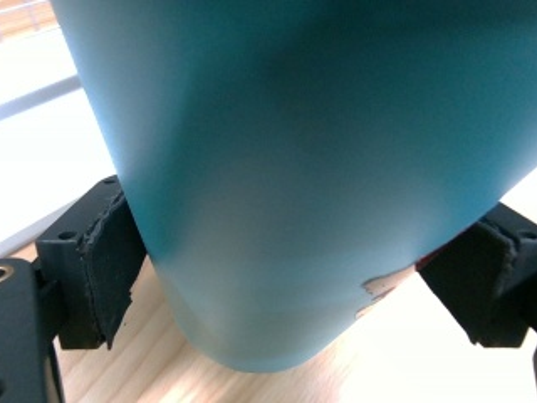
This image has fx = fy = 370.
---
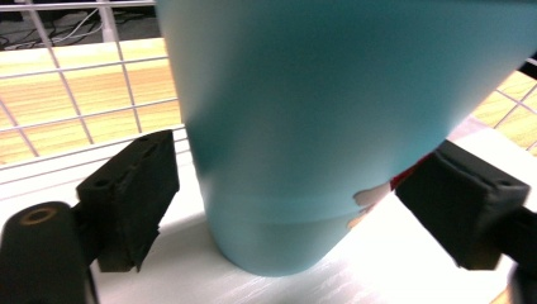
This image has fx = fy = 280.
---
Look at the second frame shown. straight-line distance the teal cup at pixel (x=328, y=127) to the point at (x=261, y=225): 1.5 inches
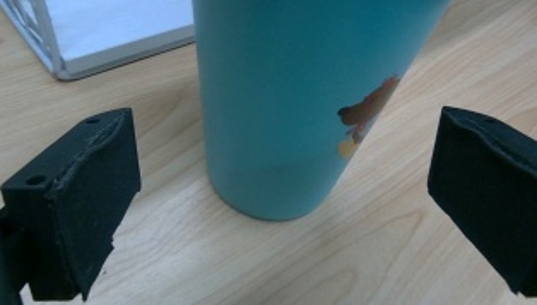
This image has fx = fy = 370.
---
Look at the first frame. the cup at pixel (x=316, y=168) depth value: 1.8 inches
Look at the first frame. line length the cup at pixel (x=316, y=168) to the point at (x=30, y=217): 6.6 inches
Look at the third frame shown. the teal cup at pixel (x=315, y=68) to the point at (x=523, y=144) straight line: 2.0 inches
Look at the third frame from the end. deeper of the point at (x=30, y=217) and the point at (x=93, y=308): The point at (x=30, y=217)
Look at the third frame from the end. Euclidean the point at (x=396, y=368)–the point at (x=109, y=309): 4.9 inches
